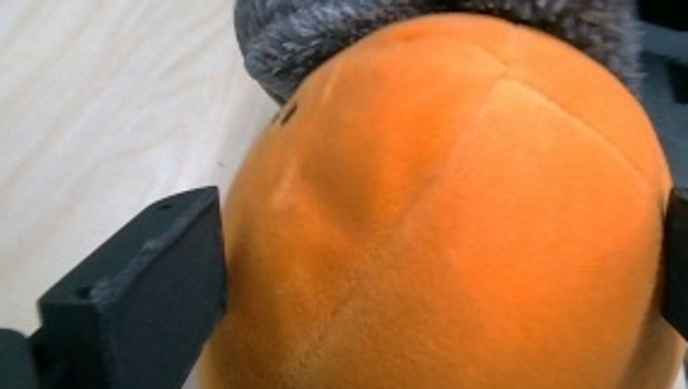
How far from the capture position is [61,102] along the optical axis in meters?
0.27

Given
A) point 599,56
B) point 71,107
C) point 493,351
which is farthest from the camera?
point 71,107

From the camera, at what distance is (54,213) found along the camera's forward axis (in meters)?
0.23

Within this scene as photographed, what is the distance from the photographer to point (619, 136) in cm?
8.7

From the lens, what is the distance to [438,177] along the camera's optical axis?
0.264ft

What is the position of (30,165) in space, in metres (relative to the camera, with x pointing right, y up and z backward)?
(-0.137, 0.013, -0.243)

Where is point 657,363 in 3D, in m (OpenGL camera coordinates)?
(0.058, -0.031, -0.092)

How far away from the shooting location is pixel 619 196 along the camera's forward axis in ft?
0.28

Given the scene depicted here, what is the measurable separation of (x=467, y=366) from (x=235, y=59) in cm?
25.1

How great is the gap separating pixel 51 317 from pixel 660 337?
96mm

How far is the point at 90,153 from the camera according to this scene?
0.25 m

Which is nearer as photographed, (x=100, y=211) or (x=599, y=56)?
(x=599, y=56)

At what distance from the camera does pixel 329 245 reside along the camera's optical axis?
8.6 centimetres

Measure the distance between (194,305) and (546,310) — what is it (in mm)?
55

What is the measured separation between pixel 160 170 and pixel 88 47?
0.10m

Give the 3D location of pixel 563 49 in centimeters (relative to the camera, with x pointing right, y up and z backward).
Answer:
(4.0, 2.7, -9.2)

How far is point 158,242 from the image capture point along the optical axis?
75mm

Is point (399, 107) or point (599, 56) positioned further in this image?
point (599, 56)

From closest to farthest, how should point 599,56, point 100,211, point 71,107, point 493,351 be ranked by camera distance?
point 493,351
point 599,56
point 100,211
point 71,107

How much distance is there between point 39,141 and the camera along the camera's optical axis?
0.826 feet

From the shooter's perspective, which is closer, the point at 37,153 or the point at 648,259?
the point at 648,259

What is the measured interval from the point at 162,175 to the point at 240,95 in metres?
0.06
